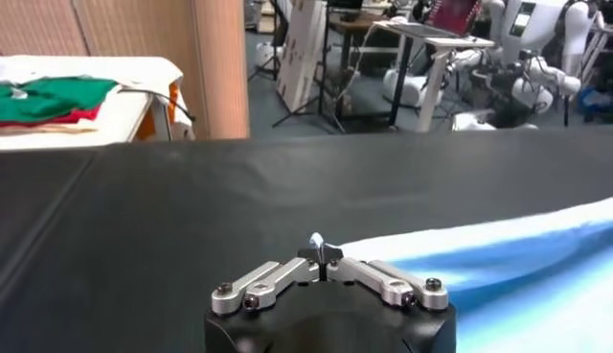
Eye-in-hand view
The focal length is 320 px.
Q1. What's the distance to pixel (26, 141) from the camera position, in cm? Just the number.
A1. 51.2

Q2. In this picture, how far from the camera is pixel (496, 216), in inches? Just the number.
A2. 16.6

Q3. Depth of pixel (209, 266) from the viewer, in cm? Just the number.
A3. 32.6

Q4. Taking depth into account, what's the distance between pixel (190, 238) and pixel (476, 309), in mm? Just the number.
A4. 304

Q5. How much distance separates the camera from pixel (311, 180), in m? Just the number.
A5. 0.469

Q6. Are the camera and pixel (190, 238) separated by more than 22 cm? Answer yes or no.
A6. Yes

